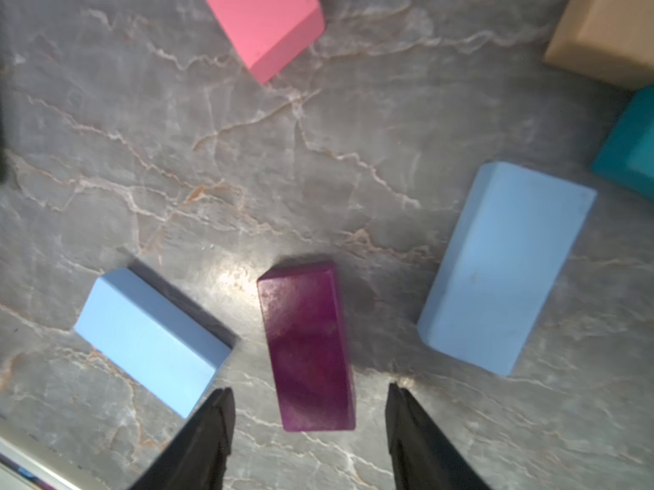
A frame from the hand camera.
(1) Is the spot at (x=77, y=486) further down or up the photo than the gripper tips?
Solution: Down
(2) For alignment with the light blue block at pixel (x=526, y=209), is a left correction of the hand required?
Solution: No
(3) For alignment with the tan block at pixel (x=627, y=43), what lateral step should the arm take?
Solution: Right 8.7 centimetres
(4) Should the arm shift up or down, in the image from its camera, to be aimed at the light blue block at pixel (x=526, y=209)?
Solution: Up
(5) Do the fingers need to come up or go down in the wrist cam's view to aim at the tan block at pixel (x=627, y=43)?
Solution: Up
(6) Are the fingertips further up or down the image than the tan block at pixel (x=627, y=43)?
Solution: Down
